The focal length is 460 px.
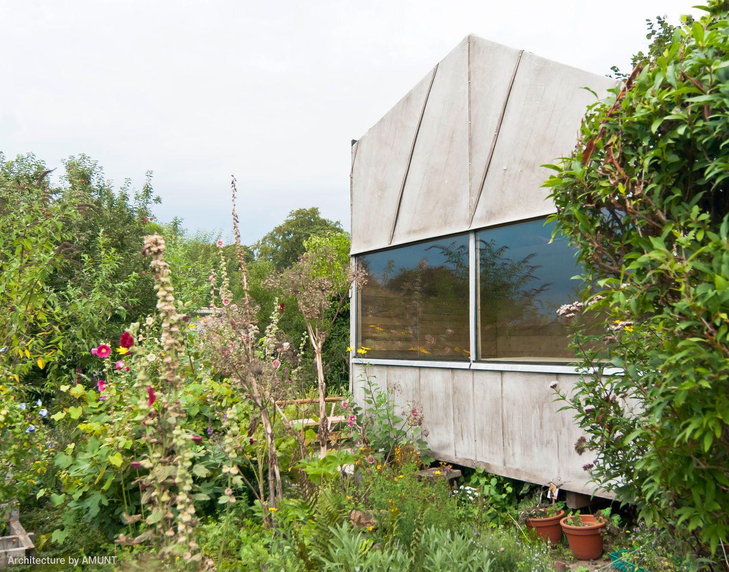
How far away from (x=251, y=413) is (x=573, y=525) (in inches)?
95.0

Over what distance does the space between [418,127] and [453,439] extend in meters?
3.37

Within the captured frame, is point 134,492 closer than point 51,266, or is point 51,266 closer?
point 134,492

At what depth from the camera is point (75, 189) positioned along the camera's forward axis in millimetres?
10484

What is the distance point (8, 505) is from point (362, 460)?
2.60 m

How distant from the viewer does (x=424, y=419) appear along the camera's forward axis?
15.7 ft

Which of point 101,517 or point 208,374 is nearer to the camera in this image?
point 101,517

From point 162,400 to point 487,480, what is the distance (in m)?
3.49

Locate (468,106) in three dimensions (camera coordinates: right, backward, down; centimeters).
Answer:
(104, -462, -180)

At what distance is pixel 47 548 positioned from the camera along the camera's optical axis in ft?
10.7

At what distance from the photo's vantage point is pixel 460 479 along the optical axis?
4.43m

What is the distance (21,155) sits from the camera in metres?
11.5

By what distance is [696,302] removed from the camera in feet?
4.35

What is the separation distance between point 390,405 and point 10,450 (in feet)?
11.2

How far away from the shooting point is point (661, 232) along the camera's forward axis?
1.71 m

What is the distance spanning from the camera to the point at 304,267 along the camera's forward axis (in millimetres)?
3812

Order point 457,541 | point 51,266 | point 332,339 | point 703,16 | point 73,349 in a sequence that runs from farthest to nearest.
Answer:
1. point 332,339
2. point 73,349
3. point 51,266
4. point 457,541
5. point 703,16

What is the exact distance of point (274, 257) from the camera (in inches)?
1214

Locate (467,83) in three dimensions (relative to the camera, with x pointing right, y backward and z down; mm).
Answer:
(1036, -4648, -2042)

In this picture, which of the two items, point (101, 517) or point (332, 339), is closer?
point (101, 517)

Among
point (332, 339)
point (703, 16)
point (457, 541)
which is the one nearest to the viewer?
point (703, 16)

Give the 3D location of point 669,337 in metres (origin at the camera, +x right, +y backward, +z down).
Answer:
(1.05, -1.59, 0.18)

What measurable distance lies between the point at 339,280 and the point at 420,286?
340cm
